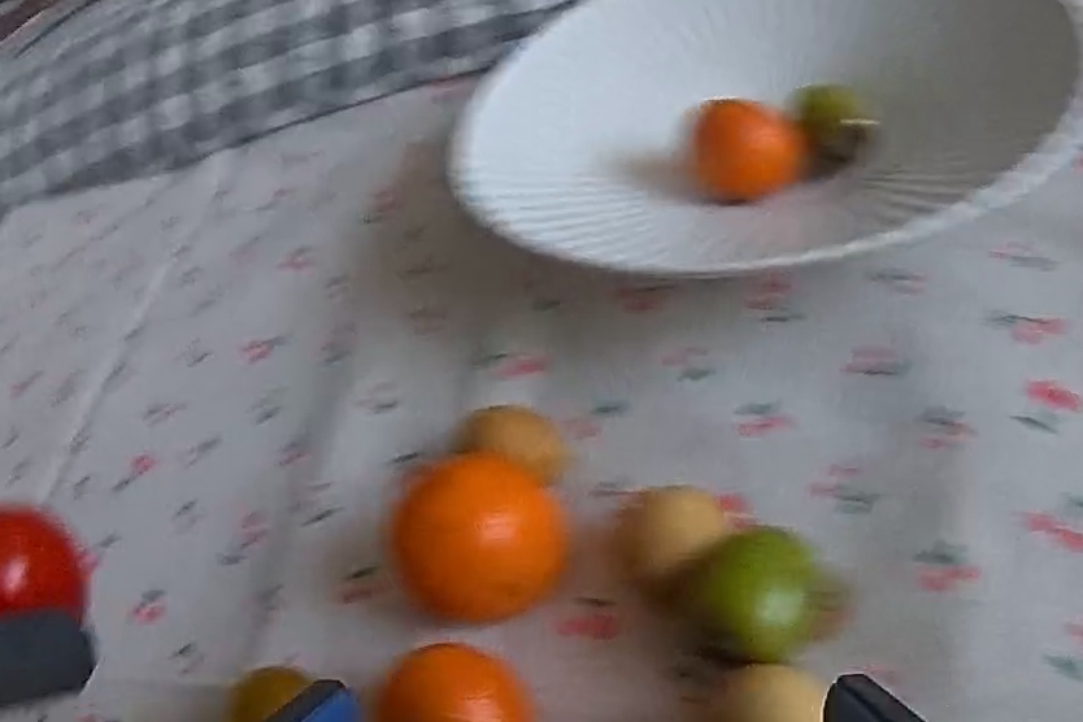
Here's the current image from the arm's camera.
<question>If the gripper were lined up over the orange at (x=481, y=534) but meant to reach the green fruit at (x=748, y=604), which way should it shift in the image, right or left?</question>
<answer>right</answer>
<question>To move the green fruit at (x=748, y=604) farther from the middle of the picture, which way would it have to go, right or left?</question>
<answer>right</answer>
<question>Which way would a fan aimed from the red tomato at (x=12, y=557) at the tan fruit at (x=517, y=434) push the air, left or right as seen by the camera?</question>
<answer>right</answer>
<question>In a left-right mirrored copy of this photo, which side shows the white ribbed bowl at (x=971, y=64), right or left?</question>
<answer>left</answer>
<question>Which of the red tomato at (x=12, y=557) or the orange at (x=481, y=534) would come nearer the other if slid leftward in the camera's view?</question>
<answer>the orange</answer>
